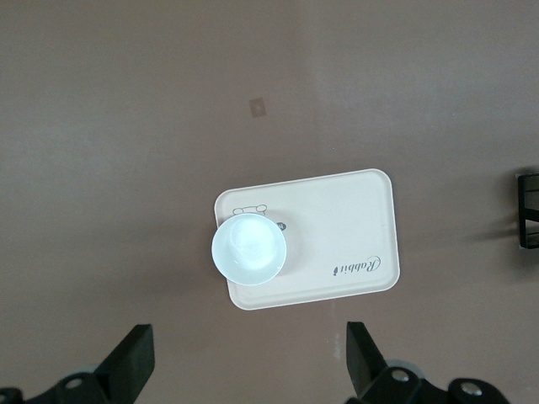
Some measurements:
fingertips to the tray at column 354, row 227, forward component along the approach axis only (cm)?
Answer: 40.8 cm in the pointing direction.
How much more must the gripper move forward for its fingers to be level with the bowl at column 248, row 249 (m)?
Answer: 0.395 m ahead.
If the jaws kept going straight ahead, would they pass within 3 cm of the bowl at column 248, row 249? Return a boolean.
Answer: False
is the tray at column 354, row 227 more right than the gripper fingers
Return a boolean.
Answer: True
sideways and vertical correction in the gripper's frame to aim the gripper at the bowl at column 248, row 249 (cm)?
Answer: You'd move 3.2 cm to the left and 4.8 cm down.
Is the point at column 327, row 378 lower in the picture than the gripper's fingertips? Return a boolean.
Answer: True.
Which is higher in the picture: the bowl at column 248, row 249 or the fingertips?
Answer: The bowl at column 248, row 249 is higher in the picture.
